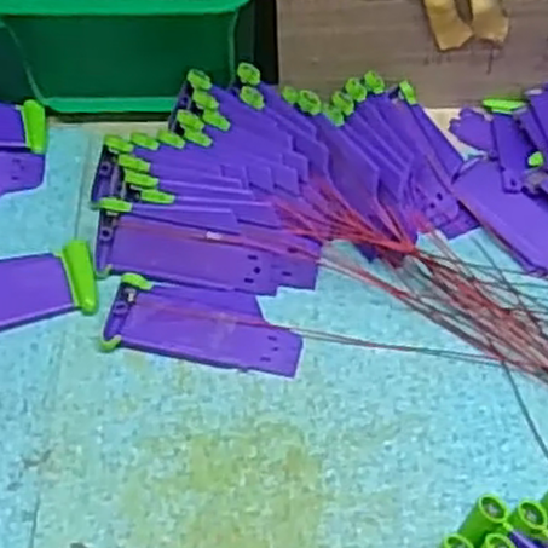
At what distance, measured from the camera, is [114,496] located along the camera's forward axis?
38.5 cm

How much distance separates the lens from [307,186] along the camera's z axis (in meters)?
0.455

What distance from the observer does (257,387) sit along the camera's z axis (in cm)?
41.2

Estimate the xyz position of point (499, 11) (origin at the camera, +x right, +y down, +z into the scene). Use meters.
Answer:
(0.118, -0.137, 0.467)

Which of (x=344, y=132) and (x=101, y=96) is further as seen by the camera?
(x=101, y=96)

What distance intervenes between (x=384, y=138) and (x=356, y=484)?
0.570 feet

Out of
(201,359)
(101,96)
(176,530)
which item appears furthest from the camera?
(101,96)

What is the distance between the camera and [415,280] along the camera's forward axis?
1.439 ft

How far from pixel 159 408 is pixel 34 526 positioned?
2.66 inches

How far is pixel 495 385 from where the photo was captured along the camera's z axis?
1.341 ft

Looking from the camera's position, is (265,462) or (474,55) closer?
(265,462)

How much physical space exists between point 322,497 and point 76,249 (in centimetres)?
16.8

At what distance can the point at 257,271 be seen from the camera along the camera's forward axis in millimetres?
441

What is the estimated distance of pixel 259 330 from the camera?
1.399 feet

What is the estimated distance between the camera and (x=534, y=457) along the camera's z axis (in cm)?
38.7

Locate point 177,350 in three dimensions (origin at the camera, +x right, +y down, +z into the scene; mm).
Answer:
(-43, 34, 423)

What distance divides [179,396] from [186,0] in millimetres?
202

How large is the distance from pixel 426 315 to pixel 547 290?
0.061 meters

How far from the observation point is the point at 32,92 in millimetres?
509

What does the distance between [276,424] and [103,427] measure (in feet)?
0.241

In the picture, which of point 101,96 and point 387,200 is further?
point 101,96

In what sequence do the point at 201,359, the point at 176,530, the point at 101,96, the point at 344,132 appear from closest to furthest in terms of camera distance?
the point at 176,530 → the point at 201,359 → the point at 344,132 → the point at 101,96

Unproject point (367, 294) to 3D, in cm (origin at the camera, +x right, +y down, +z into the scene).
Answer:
(4.5, 1.0, 44.1)
